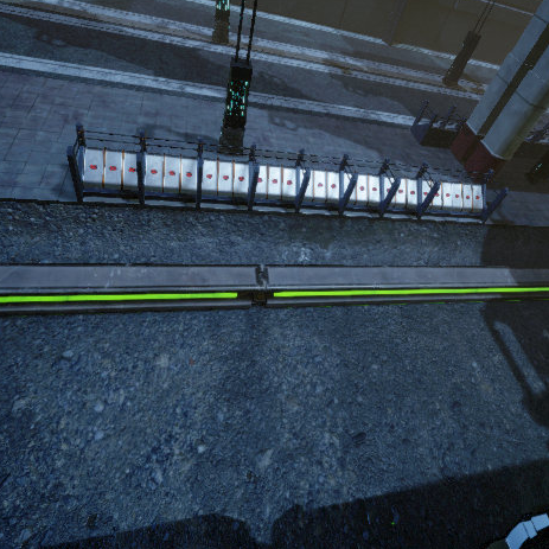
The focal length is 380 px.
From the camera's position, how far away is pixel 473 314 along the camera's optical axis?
32.8 feet

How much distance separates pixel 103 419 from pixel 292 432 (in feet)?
10.8

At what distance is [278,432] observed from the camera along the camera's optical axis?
7405 mm

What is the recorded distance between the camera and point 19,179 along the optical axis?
28.1 feet

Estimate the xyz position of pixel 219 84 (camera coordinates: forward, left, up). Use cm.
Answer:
(1280, 185, 658)

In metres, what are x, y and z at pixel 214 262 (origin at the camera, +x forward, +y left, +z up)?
(9.29, 1.40, 0.33)

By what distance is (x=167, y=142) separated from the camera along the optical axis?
33.7ft

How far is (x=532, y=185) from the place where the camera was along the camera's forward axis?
509 inches

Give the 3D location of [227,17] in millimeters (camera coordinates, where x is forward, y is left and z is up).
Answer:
(14179, 1830, 10047)

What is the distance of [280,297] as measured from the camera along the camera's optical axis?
8.99 m

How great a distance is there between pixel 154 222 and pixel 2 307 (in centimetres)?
316

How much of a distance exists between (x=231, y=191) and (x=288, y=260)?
7.30 feet

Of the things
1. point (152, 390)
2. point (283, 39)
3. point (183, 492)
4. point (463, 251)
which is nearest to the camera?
point (183, 492)

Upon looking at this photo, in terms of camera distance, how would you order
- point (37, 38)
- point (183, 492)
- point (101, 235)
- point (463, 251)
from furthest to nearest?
point (37, 38)
point (463, 251)
point (101, 235)
point (183, 492)

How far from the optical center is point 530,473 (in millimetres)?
7690

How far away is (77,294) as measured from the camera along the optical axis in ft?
25.3

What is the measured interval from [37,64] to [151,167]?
20.2 ft

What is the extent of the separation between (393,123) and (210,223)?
876 centimetres

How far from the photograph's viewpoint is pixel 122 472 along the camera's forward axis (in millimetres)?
6680

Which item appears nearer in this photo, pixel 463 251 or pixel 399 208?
pixel 399 208

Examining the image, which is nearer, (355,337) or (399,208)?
(355,337)

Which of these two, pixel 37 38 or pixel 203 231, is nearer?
pixel 203 231

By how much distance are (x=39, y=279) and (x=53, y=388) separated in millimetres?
2000
